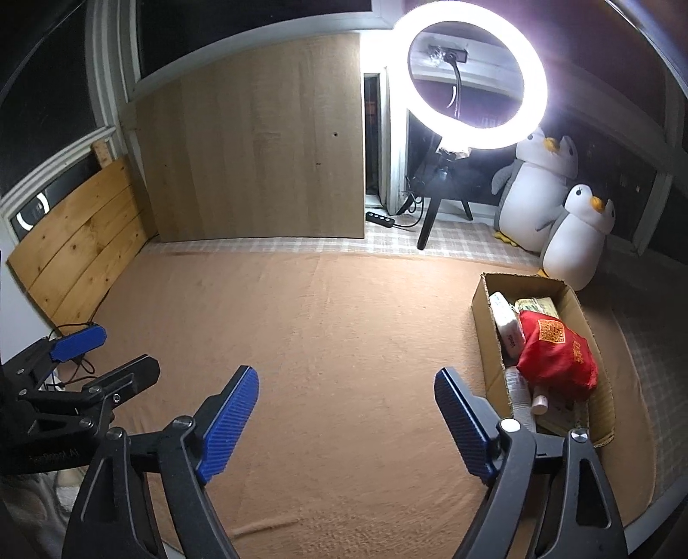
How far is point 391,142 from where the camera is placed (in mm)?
460

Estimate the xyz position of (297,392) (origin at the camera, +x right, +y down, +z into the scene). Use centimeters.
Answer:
(-5.8, 11.7, 31.0)

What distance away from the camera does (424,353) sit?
1.100 feet

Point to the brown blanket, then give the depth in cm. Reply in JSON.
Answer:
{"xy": [344, 327], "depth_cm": 37.6}

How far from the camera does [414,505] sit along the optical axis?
20.5cm

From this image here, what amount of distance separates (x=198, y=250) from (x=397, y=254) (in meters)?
0.446

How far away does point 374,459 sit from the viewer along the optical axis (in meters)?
0.247

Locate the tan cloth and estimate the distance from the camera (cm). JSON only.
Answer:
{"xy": [322, 322], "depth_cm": 38.4}

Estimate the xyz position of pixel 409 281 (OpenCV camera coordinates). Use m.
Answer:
(0.106, -0.027, 0.428)

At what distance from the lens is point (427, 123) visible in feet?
1.251

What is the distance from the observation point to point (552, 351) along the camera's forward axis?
0.725ft

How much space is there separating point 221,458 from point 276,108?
0.520 meters

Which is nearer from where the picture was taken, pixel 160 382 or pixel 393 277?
pixel 160 382

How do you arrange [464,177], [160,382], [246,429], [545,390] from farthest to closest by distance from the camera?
1. [464,177]
2. [160,382]
3. [246,429]
4. [545,390]

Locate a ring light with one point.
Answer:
[477,75]

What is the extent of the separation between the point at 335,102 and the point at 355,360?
0.424 m

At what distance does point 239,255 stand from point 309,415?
36.5 centimetres

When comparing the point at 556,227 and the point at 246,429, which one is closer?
the point at 246,429

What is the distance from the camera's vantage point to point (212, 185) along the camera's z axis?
493 mm

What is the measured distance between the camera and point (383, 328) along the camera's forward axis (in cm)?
37.0
